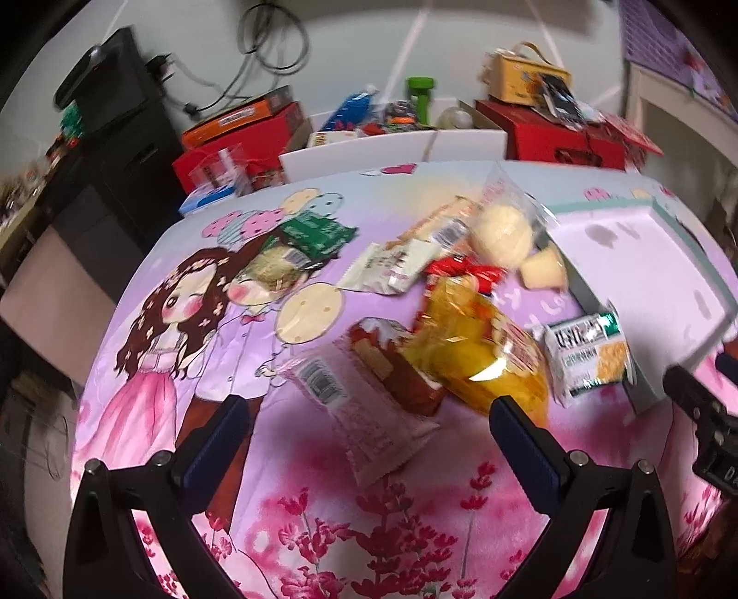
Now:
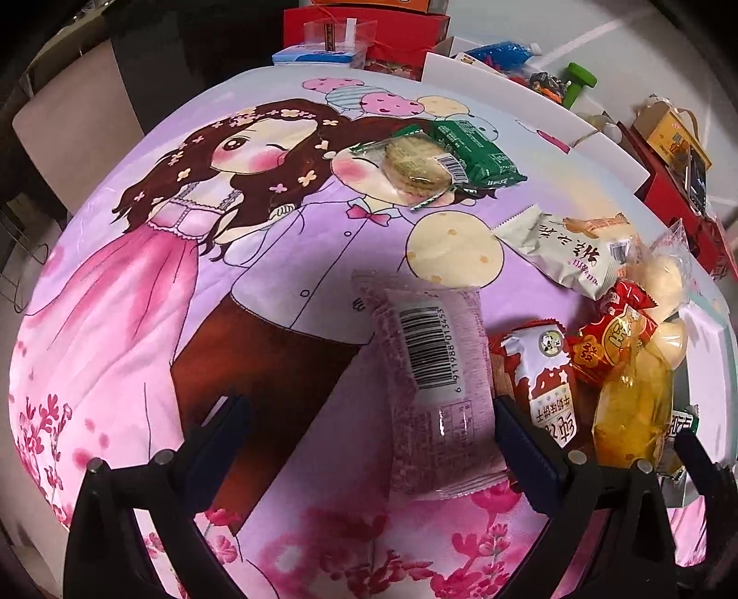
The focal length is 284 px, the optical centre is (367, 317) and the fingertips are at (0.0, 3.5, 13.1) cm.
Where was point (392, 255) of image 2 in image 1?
[269, 336]
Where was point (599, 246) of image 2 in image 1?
[409, 247]
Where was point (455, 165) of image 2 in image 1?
[296, 254]
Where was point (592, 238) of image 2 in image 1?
[404, 244]
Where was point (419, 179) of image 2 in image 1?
[274, 280]
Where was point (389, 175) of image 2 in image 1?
[261, 284]
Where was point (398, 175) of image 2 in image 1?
[264, 283]
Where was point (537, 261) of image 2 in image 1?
[369, 288]
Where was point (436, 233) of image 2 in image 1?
[293, 309]
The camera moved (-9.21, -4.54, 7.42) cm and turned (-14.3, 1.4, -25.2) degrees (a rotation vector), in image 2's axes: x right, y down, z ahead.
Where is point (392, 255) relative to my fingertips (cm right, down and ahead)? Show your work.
Match in image 1: (269, 336)
Lens distortion: small
Without the rotation = (269, 336) rotated by (14.3, -1.4, 25.2) degrees = (275, 219)
Disparity in x = 275 - 392 = -117 px
Pixels from centre = 275 - 367 = -92 px
Depth = (focal length * move right - pixels from centre * move ahead) / disparity = (284 * (-9.21) - (-92) * 7.42) / (-117) = (-2615.64 - (-682.64)) / (-117) = -1933 / (-117) = 16.5 cm
Right of the camera = (x - centre x) * depth / focal length = (392 - 367) * 16.5 / 284 = 1.5 cm
Down from the camera = (y - centre y) * depth / focal length = (255 - 317) * 16.5 / 284 = -3.6 cm
From the fingertips = (right, down, depth) - fingertips = (1.5, -3.6, 16.5) - (0.0, 3.5, 13.1) = (1.5, -7.1, 3.4) cm
Would the fingertips close on that exact spot? no
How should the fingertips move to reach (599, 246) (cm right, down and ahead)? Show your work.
Match in image 1: (409, 247)
Lens distortion: too large to triangulate
Depth: about 13.9 cm
Right of the camera: about 15.6 cm
Down from the camera: about -4.7 cm
From the fingertips = (right, down, depth) - fingertips = (15.6, -4.7, 13.9) - (0.0, 3.5, 13.1) = (15.6, -8.2, 0.8) cm
Would the fingertips close on that exact spot? no
